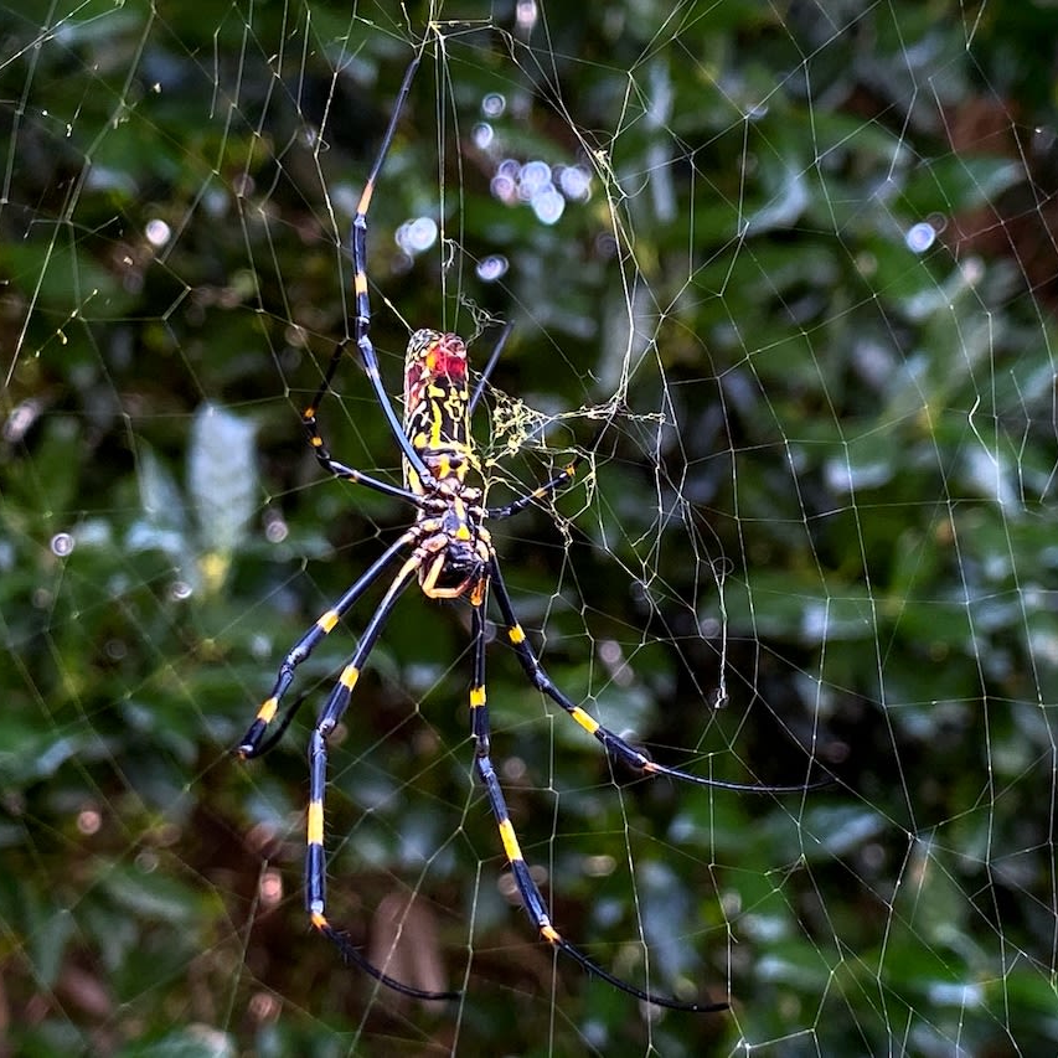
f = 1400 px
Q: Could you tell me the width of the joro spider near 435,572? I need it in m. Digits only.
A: 0.048
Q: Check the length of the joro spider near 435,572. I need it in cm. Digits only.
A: 8.4
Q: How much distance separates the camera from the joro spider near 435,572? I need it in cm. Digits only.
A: 12.8
